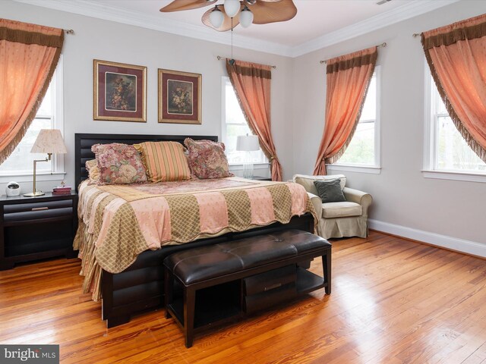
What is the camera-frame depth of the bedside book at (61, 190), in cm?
361.3
